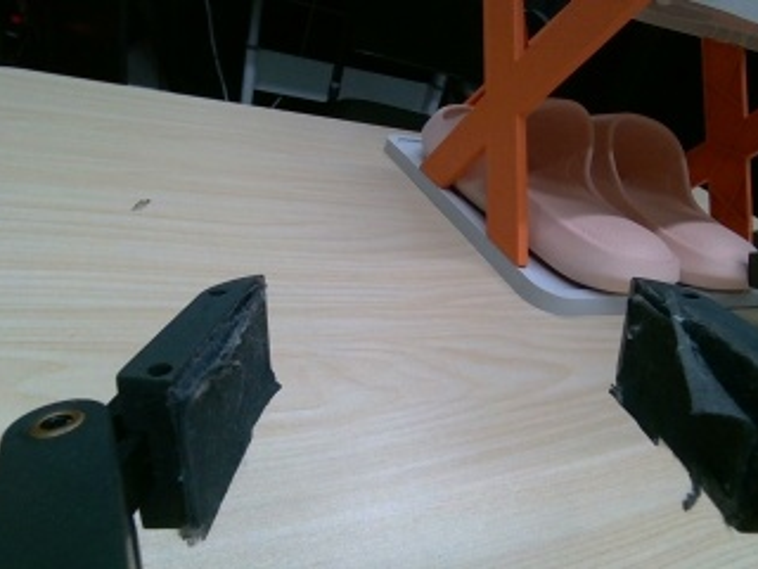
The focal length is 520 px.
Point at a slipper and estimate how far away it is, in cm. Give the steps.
Position in the image: (638, 160)
Edges: (593, 117), (747, 284)
Size in pixels = sqrt((747 - 593)^2 + (284 - 117)^2) = 227 px
Real size ≈ 15.8 cm
Distance from the camera = focal length * real size / size in pixels = 520 * 15.8 / 227 = 36.2 cm
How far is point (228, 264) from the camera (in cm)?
25.1
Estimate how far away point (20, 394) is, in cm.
16.0
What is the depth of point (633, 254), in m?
0.297
